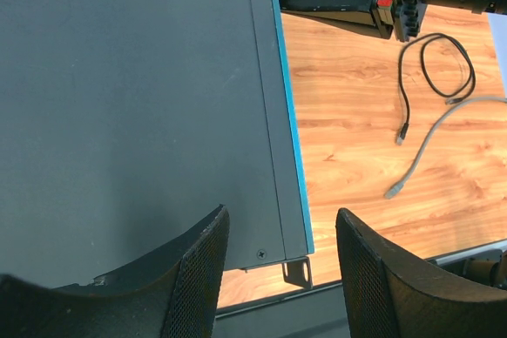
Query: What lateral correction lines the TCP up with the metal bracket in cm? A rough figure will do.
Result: For the metal bracket: 1 cm right.
